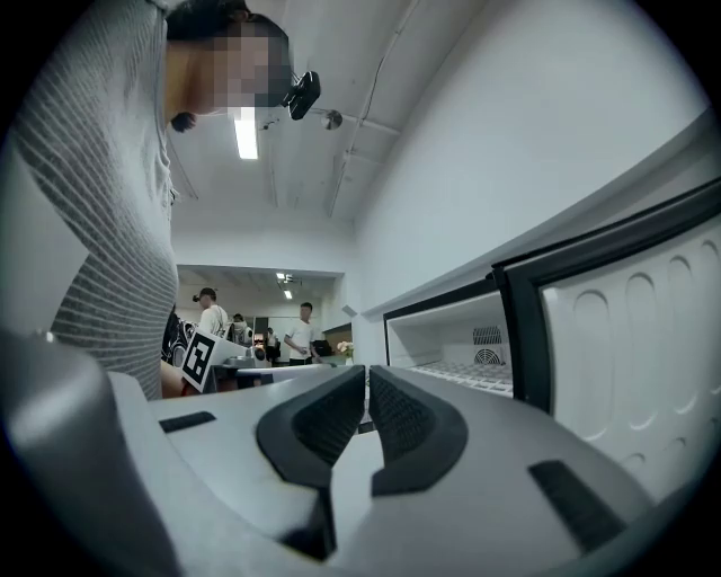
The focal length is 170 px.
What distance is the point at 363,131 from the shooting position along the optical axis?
4.441ft

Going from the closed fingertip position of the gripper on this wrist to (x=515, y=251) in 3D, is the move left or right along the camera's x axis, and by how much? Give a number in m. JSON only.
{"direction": "right", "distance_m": 0.680}

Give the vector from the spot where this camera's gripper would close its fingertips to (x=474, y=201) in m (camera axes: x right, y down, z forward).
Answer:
(0.567, -0.477, 0.618)

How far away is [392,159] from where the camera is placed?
1532mm

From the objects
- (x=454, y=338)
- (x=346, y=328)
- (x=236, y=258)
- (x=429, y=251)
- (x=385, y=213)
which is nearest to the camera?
(x=454, y=338)

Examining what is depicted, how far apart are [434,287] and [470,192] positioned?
645 millimetres

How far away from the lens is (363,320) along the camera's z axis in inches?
89.02

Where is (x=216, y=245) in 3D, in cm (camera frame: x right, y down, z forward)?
(-208.7, -56.3, 194.1)

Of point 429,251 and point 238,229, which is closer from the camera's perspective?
point 429,251

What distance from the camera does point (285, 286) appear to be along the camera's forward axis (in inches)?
169.31

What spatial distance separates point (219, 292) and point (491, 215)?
17.411 ft

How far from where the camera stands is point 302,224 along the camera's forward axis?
8.130 ft

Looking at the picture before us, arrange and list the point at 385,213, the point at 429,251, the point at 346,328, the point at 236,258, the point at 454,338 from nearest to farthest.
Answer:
the point at 454,338, the point at 429,251, the point at 385,213, the point at 236,258, the point at 346,328

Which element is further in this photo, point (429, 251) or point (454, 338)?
point (429, 251)

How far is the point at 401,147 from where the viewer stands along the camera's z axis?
1.36 meters

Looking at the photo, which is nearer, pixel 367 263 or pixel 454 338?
pixel 454 338

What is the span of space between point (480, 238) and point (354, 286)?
6.427ft

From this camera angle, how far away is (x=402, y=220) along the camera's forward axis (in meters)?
1.38

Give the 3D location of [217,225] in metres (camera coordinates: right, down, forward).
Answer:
(-2.152, -0.868, 1.982)

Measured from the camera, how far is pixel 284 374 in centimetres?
15.1

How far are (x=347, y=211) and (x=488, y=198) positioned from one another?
2.23 m

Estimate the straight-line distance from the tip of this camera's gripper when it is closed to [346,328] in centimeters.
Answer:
287.5

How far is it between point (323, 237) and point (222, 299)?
3.40 m

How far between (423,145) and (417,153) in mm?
82

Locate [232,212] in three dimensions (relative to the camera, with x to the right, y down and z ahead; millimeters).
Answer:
(-2001, -1102, 2100)

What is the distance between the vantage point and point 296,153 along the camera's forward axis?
64.06 inches

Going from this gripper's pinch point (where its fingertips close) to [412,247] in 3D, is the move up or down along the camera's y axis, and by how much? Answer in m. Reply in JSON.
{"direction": "up", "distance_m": 0.337}
